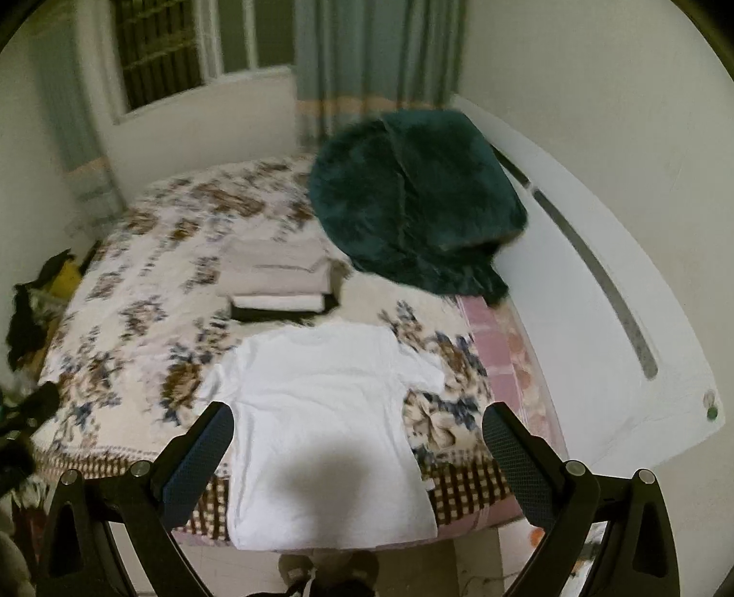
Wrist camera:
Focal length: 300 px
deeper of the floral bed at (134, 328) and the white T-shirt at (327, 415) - The floral bed
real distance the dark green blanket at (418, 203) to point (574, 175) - 0.499 meters
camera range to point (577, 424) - 0.569 meters
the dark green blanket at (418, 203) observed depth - 0.908 meters
